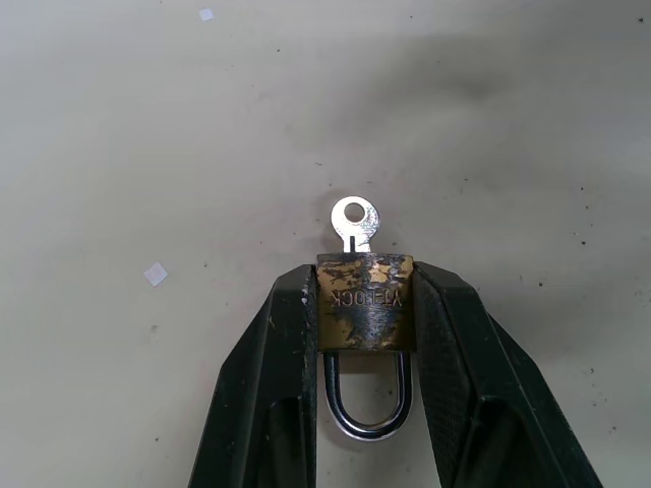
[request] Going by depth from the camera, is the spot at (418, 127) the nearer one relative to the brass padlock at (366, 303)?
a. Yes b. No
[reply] b
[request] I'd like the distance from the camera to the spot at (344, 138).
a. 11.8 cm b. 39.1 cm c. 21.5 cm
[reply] a
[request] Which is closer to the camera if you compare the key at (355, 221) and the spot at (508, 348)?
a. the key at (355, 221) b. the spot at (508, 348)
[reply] b
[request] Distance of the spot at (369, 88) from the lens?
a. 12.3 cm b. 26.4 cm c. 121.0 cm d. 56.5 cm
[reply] a
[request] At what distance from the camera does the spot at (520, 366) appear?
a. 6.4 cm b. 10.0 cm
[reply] a
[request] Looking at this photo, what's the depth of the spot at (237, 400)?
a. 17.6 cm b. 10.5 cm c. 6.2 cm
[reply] c
